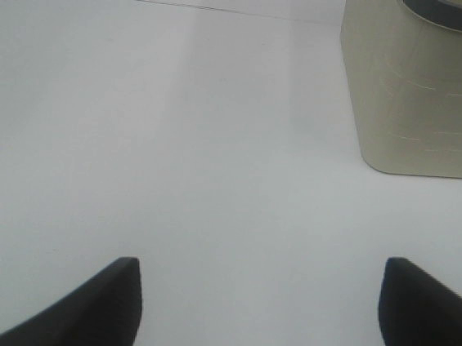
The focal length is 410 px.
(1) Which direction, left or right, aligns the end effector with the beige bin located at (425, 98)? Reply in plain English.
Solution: From what I can see, right.
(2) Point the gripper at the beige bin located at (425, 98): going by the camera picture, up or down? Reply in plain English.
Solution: Go up to aim at the beige bin located at (425, 98).
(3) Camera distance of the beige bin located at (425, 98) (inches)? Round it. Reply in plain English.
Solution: Roughly 14 inches from the viewpoint.
